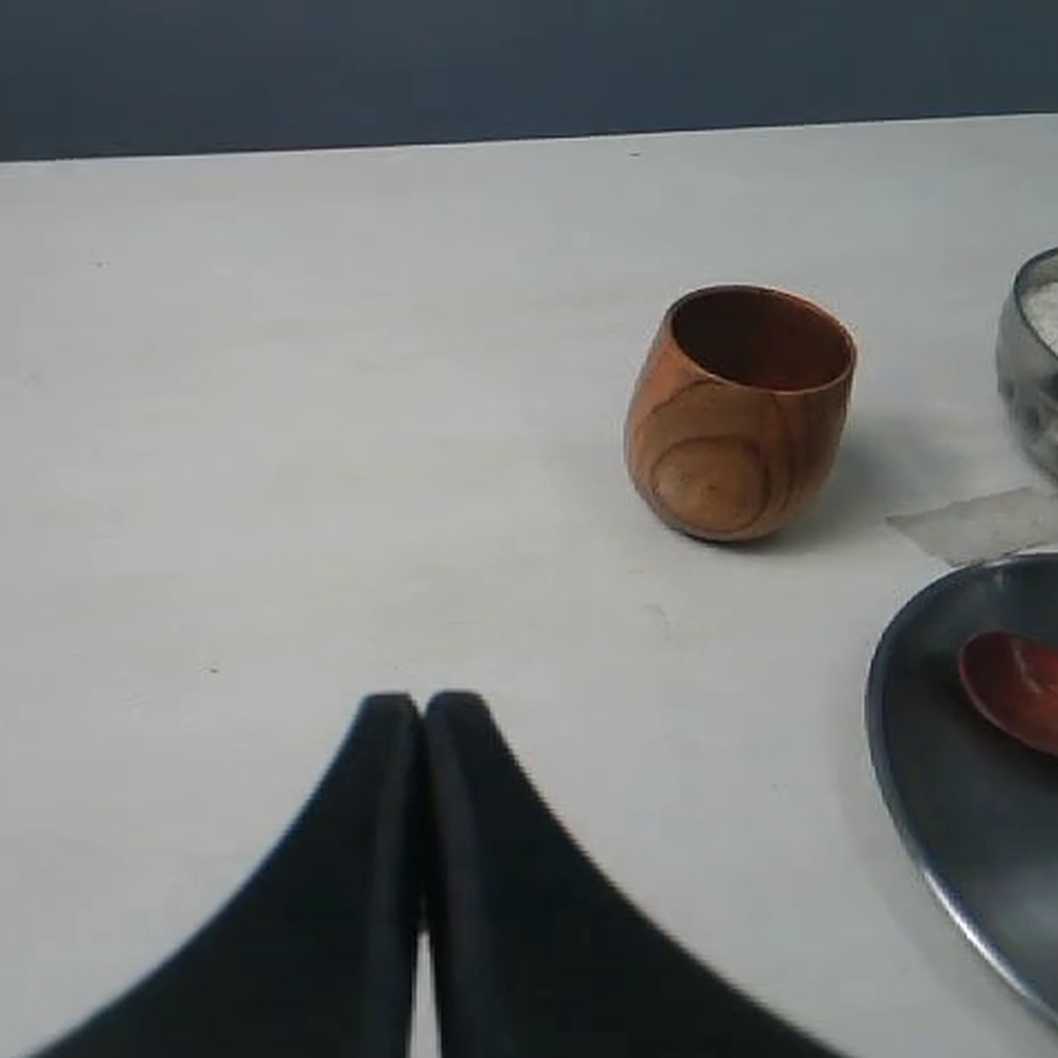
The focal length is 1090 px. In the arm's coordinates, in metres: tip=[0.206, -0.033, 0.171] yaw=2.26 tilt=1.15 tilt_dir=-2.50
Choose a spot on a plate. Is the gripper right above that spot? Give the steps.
Plate: at (958, 780)
Going straight down, the gripper lands: below the image
Gap right in the image ~ 0.187 m
Gap up in the image ~ 0.113 m
Image right, in the arm's axes = (cos(yaw), sin(yaw)) = (cos(2.26), sin(2.26)) = (-0.636, 0.772)
Image up, in the arm's axes = (-sin(yaw), cos(yaw)) = (-0.772, -0.636)
Move = gap right * image right + gap up * image up = 0.187 * (-0.636, 0.772) + 0.113 * (-0.772, -0.636) = (-0.206, 0.072) m
New position = tip + move = (0.206, -0.033) + (-0.206, 0.072) = (0.000, 0.039) m
Length of the move = sqrt((-0.206)**2 + 0.072**2) = 0.218 m
Lined up (within 0.02 m)? 0.218 >= 0.02, so no
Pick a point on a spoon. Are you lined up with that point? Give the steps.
Spoon: at (1043, 698)
Going straight down, the gripper lands: below the image
Gap right in the image ~ 0.221 m
Gap up in the image ~ 0.141 m
Image right, in the arm's axes = (cos(yaw), sin(yaw)) = (cos(2.26), sin(2.26)) = (-0.636, 0.772)
Image up, in the arm's axes = (-sin(yaw), cos(yaw)) = (-0.772, -0.636)
Move = gap right * image right + gap up * image up = 0.221 * (-0.636, 0.772) + 0.141 * (-0.772, -0.636) = (-0.249, 0.081) m
New position = tip + move = (0.206, -0.033) + (-0.249, 0.081) = (-0.043, 0.048) m
Length of the move = sqrt((-0.249)**2 + 0.081**2) = 0.262 m
Lined up (within 0.02 m)? 0.262 >= 0.02, so no
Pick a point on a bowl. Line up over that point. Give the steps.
Bowl: at (1052, 413)
Going straight down, the gripper lands: below the image
Gap right in the image ~ 0.255 m
Gap up in the image ~ 0.250 m
Image right, in the arm's axes = (cos(yaw), sin(yaw)) = (cos(2.26), sin(2.26)) = (-0.636, 0.772)
Image up, in the arm's axes = (-sin(yaw), cos(yaw)) = (-0.772, -0.636)
Move = gap right * image right + gap up * image up = 0.255 * (-0.636, 0.772) + 0.250 * (-0.772, -0.636) = (-0.355, 0.038) m
New position = tip + move = (0.206, -0.033) + (-0.355, 0.038) = (-0.149, 0.005) m
Length of the move = sqrt((-0.355)**2 + 0.038**2) = 0.357 m
Lined up before moving (within 0.02 m)? 0.357 >= 0.02, so no
